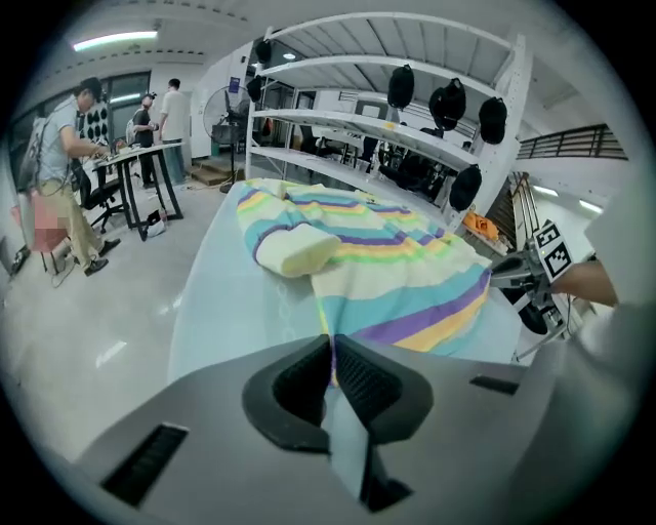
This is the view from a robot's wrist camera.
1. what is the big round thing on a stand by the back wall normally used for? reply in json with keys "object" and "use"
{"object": "fan", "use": "blowing air to cool people or a room"}
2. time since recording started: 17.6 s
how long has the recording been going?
17.6 s
3. What depth would a depth sensor at the camera report for point <426, 250>?
Roughly 10.5 inches from the viewpoint.
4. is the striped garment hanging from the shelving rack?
no, it's lying on the table in front of the gripper.
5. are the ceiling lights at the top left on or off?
switched on
6. Point <312, 260> or point <422, 142>, farther from camera?
Point <422, 142> lies farther out.
